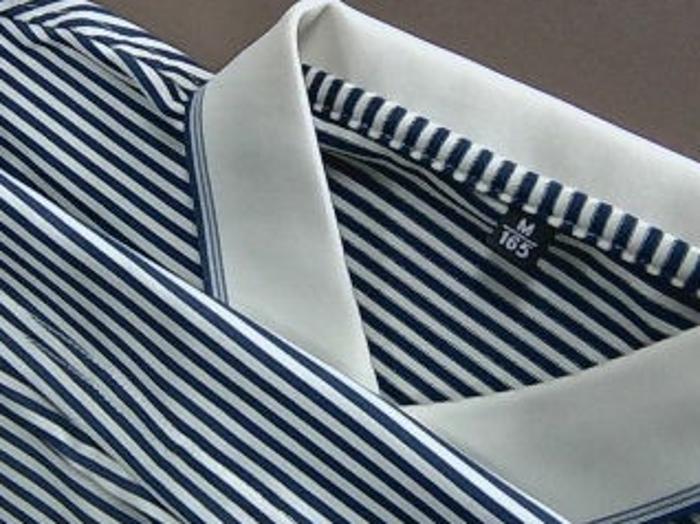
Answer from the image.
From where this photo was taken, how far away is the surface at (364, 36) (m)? I'd estimate 0.281 m.
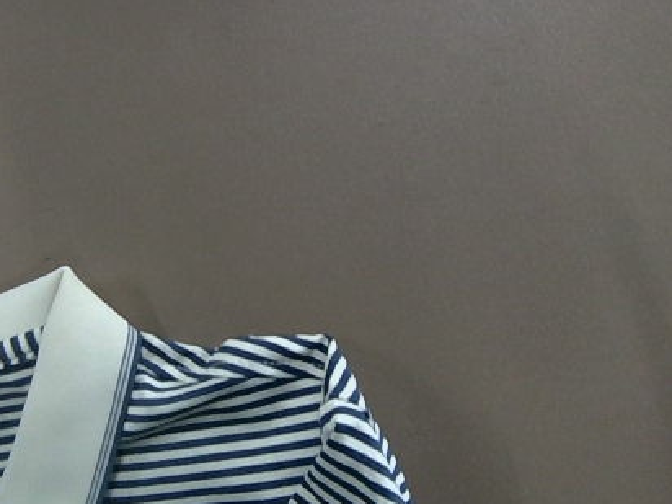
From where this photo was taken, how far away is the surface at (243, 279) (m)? I'd estimate 0.303 m.
